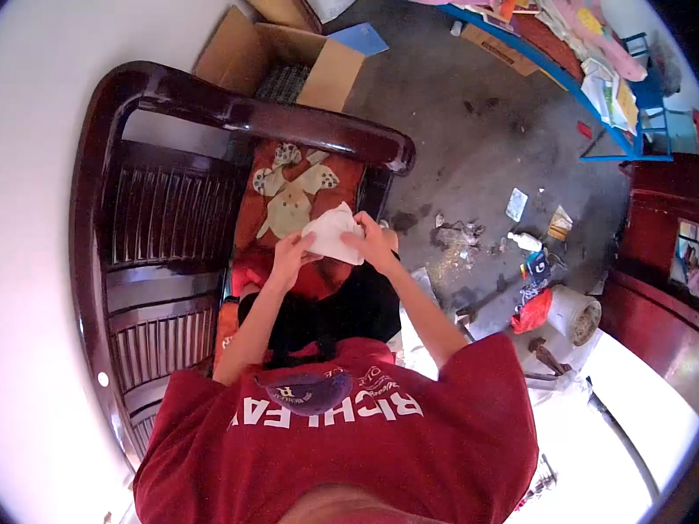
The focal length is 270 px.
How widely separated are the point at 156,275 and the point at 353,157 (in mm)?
696

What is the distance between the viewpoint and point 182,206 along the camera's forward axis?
64.6cm

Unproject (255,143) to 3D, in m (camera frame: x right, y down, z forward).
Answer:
(-0.303, -0.394, 0.784)

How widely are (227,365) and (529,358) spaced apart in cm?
151.9

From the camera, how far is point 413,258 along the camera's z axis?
4.094 ft

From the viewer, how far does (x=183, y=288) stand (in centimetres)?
73.6

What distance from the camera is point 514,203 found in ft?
3.760

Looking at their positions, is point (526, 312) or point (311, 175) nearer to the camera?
point (311, 175)

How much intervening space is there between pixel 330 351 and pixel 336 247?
210 millimetres

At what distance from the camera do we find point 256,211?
866 millimetres

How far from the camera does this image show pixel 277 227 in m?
0.883

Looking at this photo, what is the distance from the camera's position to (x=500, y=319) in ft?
4.134

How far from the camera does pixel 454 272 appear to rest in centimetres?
124.9

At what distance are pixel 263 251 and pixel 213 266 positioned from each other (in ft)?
0.614

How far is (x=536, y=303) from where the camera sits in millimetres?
1215

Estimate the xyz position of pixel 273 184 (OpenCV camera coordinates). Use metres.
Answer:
(-0.250, -0.259, 0.840)

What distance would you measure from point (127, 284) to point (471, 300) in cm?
142.8

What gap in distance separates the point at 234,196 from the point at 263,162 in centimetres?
15.0

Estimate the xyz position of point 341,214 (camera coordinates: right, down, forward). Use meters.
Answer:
(-0.017, -0.098, 0.548)
